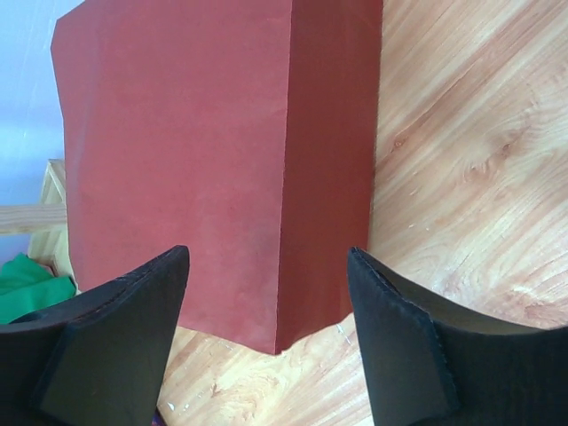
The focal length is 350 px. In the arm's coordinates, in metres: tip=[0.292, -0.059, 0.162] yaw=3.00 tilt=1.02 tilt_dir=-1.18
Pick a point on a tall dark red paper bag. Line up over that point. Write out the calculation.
Tall dark red paper bag: pixel (219, 117)
Spot straight below the gripper: (398, 229)
Error right in the image: about -0.064 m
Error up in the image: about 0.074 m
Image right, in the arm's axes = (cos(yaw), sin(yaw)) = (cos(3.00), sin(3.00)) = (-0.990, 0.141)
Image up, in the arm's axes = (-sin(yaw), cos(yaw)) = (-0.141, -0.990)
Move = error right * image right + error up * image up = -0.064 * (-0.990, 0.141) + 0.074 * (-0.141, -0.990) = (0.053, -0.082) m
Goal = tip + move = (0.292, -0.059) + (0.053, -0.082) = (0.345, -0.141) m
Distance to move = sqrt(0.053^2 + (-0.082)^2) = 0.098 m
Lined up already (within 0.02 m)? 0.098 >= 0.02, so no
